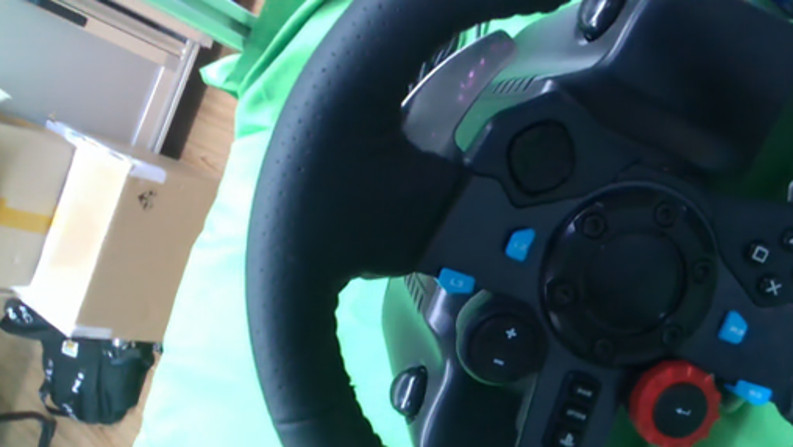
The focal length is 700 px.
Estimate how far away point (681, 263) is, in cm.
27.2
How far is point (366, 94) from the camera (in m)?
0.219
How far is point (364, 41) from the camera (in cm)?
21.6
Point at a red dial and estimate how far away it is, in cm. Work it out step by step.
Pixel: (675, 400)
Opposite edges: (652, 442), (696, 368)
Span in pixels = √((696 - 652)² + (442 - 368)²) = 86 px
Real span ≈ 3.3 cm
Depth = focal length · real span / span in pixels = 700 · 3.3 / 86 = 26.9 cm
